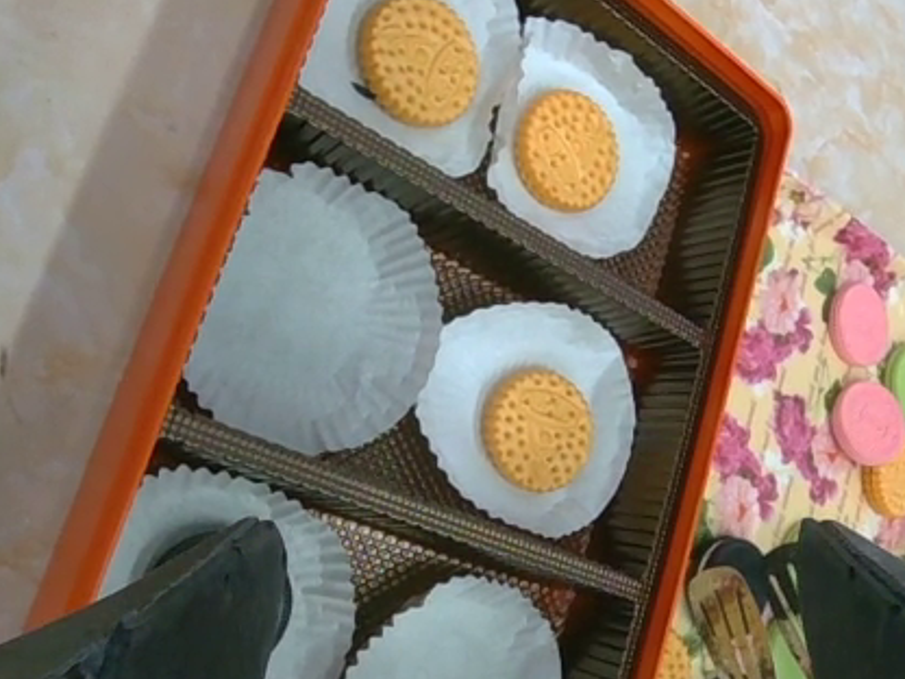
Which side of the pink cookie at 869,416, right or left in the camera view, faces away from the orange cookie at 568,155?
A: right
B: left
A
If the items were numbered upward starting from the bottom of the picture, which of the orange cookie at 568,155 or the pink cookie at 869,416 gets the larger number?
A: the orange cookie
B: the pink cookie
A
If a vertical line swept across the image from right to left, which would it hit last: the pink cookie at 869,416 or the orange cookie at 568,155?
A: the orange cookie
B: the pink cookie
A
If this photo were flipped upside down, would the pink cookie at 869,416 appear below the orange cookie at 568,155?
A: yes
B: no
B
